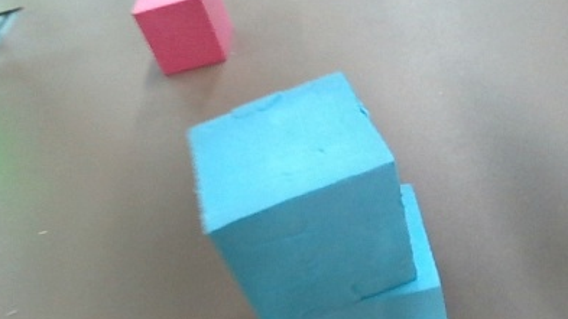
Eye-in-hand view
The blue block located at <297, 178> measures 6cm across.
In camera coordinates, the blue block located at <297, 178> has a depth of 18cm.
